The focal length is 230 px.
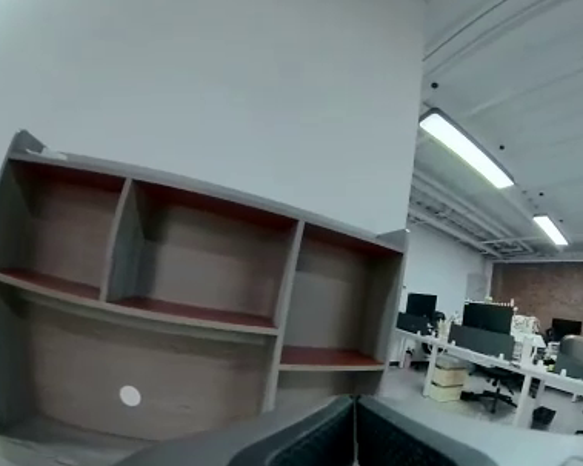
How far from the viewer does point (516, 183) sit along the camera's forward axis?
81.76 inches

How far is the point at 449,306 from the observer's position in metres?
3.713

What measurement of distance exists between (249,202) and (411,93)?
0.770 meters

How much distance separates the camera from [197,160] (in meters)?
0.528

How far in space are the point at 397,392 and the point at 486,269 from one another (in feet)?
12.811

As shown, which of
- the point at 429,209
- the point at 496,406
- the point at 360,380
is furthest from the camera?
the point at 429,209

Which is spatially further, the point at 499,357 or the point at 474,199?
the point at 474,199

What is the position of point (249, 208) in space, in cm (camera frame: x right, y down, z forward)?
(-7.5, -4.5, 43.2)

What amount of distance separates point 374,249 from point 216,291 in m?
0.367

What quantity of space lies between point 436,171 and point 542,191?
4.842ft

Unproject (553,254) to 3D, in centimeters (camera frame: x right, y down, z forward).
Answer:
(496.4, 13.0, 270.7)

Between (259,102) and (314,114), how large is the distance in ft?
0.482

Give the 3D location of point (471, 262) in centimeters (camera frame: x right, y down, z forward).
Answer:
(385.4, 49.3, 401.0)

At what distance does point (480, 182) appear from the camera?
236.7cm

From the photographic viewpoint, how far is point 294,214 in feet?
1.414

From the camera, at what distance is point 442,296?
372.1cm

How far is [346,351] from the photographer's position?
511mm

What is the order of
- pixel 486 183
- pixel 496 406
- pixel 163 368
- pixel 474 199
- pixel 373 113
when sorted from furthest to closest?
pixel 474 199 → pixel 486 183 → pixel 496 406 → pixel 373 113 → pixel 163 368

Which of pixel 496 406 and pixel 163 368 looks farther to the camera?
pixel 496 406

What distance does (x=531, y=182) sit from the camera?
189.9 centimetres

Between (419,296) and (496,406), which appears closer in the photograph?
(496,406)

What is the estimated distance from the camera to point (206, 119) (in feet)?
1.798

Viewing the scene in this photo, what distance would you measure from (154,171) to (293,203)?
1.031 feet
